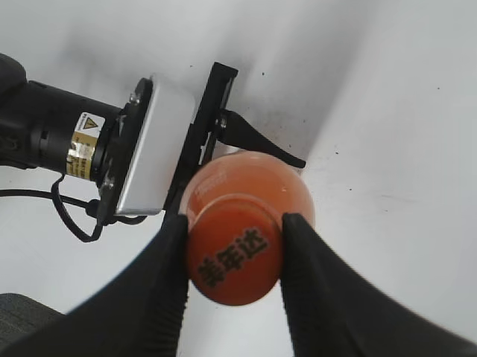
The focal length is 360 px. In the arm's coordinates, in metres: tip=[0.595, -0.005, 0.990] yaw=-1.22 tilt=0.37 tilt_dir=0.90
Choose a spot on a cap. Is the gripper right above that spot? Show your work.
Cap: pixel (232, 259)
Spot straight below the gripper: (236, 241)
Offset right in the image ≈ 0.002 m
Offset up in the image ≈ 0.000 m
Image right, in the arm's axes = (cos(yaw), sin(yaw)) = (cos(-1.22), sin(-1.22)) = (0.344, -0.939)
Image up, in the arm's axes = (-sin(yaw), cos(yaw)) = (0.939, 0.344)
Move = offset right × image right + offset up × image up = 0.002 × (0.344, -0.939) + 0.000 × (0.939, 0.344) = (0.001, -0.002) m
Goal = tip + move = (0.595, -0.005) + (0.001, -0.002) = (0.596, -0.007) m
Distance to move = √(0.001² + (-0.002)²) = 0.002 m
Lined up (within 0.02 m)? 0.002 < 0.02, so yes
